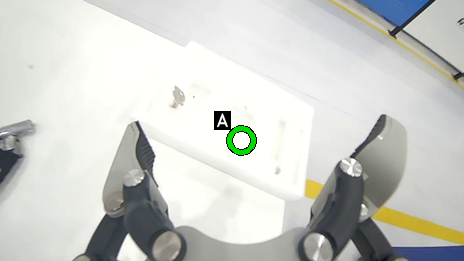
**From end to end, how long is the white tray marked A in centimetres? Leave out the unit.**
30.1

